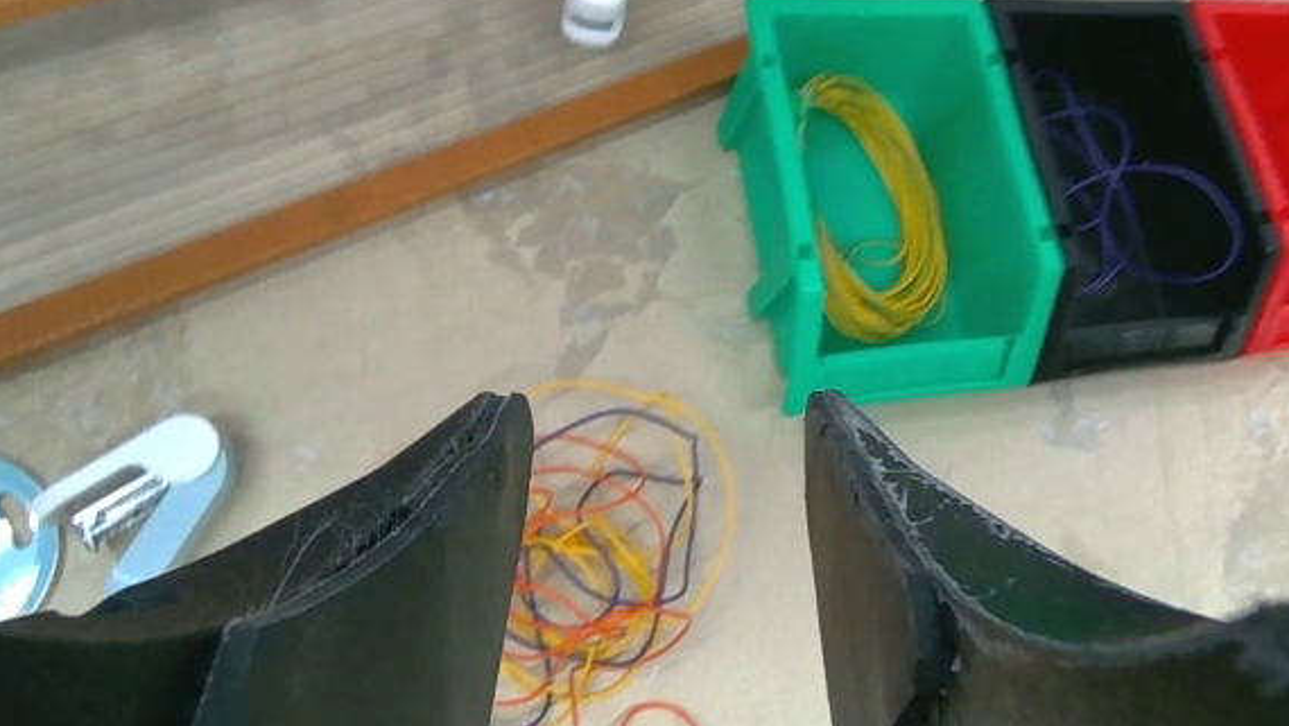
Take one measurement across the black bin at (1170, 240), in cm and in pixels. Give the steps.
Actual size ~ 17.9 cm
Edges: (1118, 0), (1164, 359)
Apparent size = sqrt((1164 - 1118)**2 + (359 - 0)**2) = 362 px
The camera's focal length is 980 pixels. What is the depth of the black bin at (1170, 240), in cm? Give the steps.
Depth = focal length * actual size / apparent size = 980 * 17.9 / 362 = 48.5 cm
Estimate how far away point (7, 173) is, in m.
0.408
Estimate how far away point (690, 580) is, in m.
0.412
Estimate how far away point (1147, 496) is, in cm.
47.7
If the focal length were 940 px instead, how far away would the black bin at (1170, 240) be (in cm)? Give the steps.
Depth = focal length * actual size / apparent size = 940 * 17.9 / 362 = 46.5 cm
